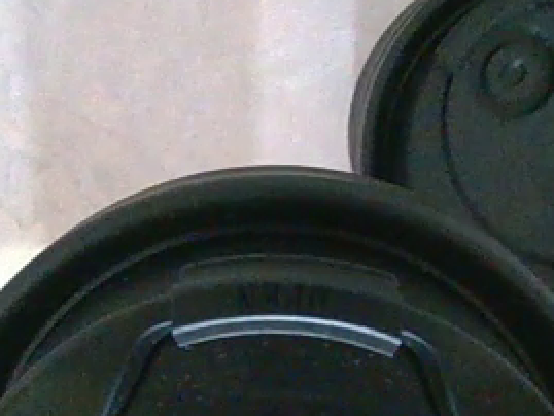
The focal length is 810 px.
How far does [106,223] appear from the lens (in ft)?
0.299

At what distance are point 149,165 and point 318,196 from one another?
0.599ft

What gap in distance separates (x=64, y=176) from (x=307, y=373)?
212mm

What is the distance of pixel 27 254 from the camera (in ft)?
0.908

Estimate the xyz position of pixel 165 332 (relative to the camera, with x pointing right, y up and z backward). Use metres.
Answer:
(-0.011, -0.012, -0.076)

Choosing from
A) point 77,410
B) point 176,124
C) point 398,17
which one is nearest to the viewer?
point 77,410

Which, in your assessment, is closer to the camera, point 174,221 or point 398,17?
point 174,221

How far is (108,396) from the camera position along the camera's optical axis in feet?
0.251

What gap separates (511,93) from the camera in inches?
6.78

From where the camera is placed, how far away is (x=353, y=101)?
0.239 metres

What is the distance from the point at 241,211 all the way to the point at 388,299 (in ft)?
0.074

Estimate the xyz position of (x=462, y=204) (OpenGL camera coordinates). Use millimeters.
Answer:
(40, 0, -177)

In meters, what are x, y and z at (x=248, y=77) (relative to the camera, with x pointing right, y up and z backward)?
(-0.009, 0.040, -0.260)

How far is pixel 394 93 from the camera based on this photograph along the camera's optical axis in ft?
0.595

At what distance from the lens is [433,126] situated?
17.6cm

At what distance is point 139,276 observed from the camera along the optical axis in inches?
3.51

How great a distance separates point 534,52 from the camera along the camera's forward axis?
172mm

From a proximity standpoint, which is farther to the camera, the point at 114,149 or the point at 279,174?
the point at 114,149

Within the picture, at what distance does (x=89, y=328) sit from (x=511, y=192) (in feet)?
0.396

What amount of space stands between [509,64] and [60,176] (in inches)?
6.24

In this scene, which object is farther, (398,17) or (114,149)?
(114,149)

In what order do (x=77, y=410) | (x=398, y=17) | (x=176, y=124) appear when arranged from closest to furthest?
(x=77, y=410)
(x=398, y=17)
(x=176, y=124)

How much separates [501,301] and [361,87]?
138mm
